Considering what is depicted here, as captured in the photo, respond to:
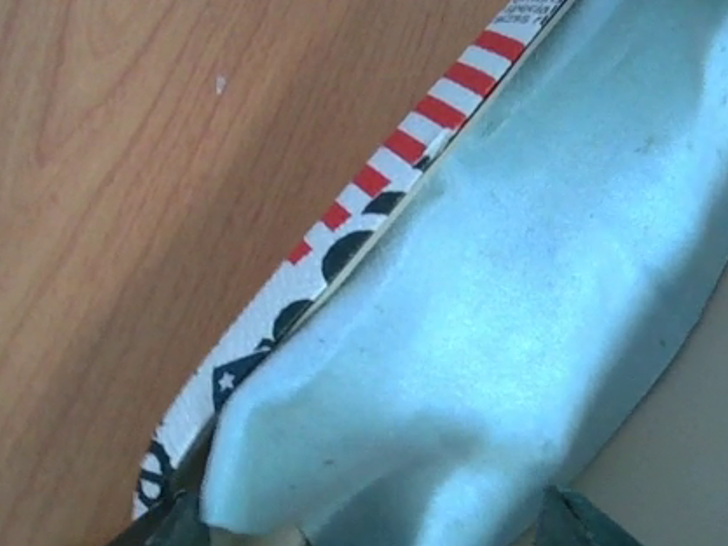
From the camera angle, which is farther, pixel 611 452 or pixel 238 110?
pixel 238 110

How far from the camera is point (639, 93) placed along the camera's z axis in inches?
4.89

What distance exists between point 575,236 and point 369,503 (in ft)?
0.195

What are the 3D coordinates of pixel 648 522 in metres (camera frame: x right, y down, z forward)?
(0.047, 0.041, 0.111)

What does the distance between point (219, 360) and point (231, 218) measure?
0.219ft

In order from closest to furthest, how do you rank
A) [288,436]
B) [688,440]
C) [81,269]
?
[288,436] < [688,440] < [81,269]

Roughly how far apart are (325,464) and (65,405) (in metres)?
0.068

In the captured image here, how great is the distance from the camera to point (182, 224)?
0.151 meters

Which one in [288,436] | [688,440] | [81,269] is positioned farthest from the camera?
[81,269]

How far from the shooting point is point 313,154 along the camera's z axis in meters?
0.157

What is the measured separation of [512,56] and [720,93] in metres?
0.055

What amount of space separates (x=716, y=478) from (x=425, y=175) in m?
0.068

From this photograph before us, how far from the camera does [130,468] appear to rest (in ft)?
0.443

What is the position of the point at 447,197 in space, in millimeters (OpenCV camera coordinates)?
(13, -12, 108)

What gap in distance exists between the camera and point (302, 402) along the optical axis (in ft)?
0.300

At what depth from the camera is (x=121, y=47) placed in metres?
0.164

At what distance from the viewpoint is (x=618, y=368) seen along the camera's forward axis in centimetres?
13.0

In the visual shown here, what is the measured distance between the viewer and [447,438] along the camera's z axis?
0.112 m

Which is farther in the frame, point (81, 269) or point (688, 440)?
point (81, 269)

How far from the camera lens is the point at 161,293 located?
146mm

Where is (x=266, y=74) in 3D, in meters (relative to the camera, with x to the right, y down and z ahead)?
(-0.023, -0.047, 0.163)

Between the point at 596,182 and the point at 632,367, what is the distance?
37 millimetres
